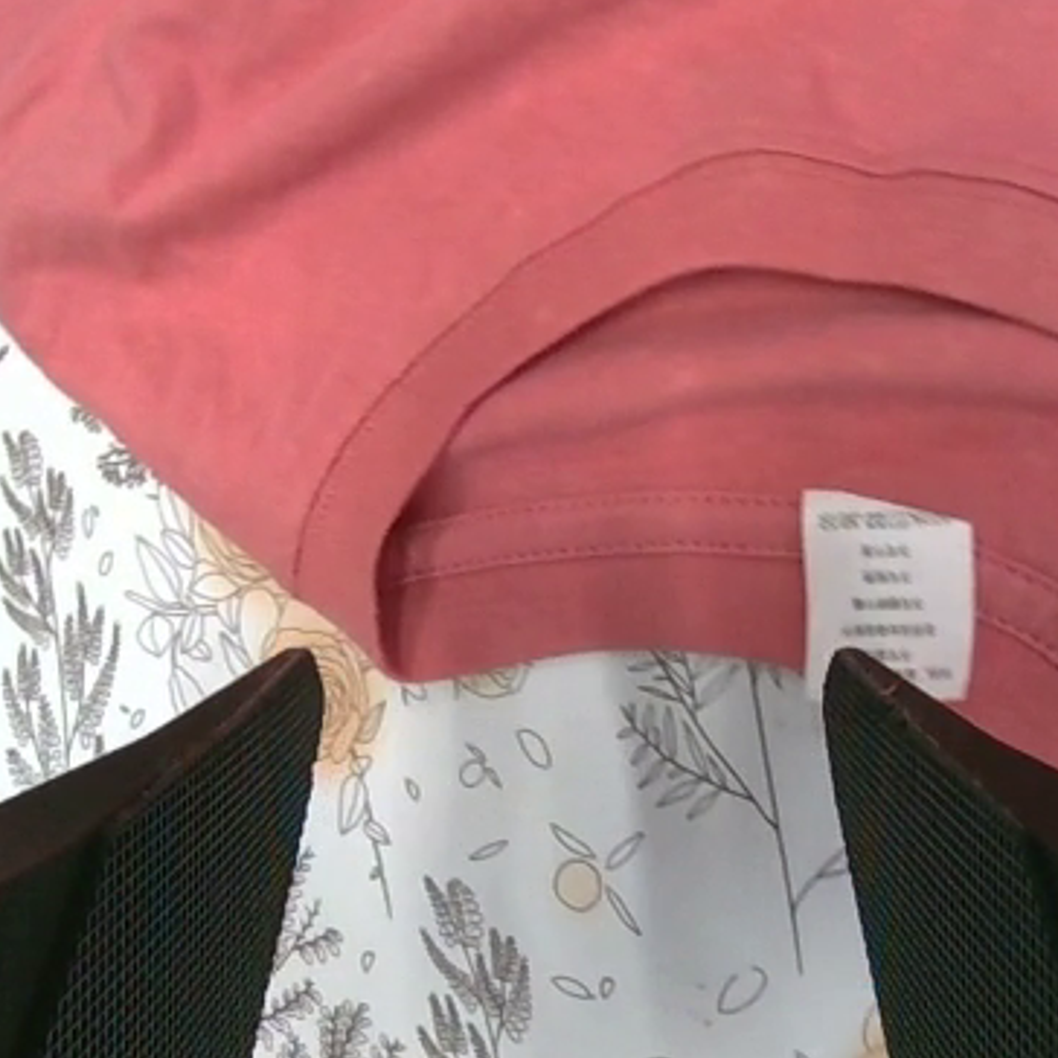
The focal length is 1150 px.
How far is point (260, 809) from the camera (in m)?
0.12
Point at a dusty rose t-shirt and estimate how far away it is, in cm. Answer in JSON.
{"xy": [524, 199], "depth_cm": 21.0}
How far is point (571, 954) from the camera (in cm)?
20.6
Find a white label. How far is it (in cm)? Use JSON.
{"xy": [885, 568], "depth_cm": 18.3}
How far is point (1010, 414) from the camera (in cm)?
17.9
